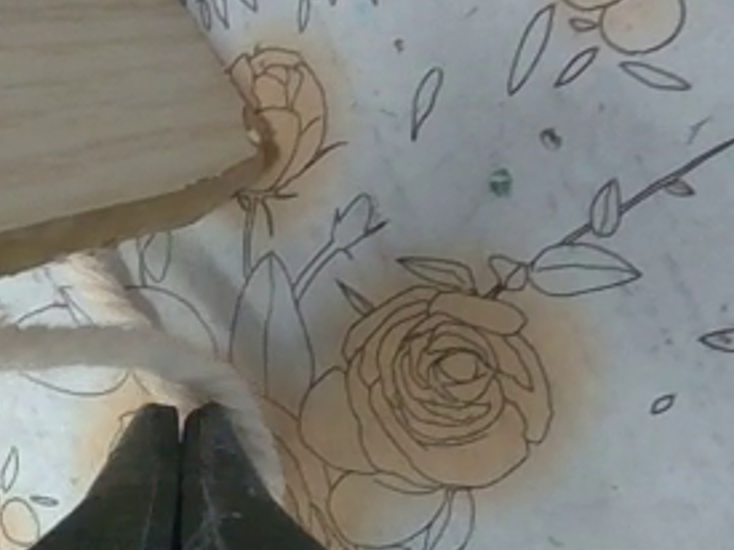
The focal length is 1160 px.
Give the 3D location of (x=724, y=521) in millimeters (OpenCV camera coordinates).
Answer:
(39, 27, 135)

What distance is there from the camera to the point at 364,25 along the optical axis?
14.1 cm

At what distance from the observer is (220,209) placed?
154 millimetres

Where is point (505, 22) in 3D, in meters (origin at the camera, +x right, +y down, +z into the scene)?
(0.015, -0.028, 0.134)

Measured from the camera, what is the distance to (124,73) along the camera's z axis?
0.13 m

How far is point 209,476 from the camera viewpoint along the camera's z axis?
0.370 feet

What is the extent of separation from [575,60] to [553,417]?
0.04 m

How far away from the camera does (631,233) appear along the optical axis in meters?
0.13

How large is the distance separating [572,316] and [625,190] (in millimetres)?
16

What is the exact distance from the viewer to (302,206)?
0.488ft

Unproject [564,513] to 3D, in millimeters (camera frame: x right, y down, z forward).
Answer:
(23, 28, 142)

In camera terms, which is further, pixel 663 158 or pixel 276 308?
pixel 276 308

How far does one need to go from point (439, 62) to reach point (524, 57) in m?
0.01

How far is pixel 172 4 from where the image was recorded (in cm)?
14.8

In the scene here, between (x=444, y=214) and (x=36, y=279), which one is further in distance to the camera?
(x=36, y=279)

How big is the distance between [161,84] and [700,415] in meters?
0.07

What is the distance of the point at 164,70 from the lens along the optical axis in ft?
0.45

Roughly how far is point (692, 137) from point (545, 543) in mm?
51

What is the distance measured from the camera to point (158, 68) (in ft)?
0.45
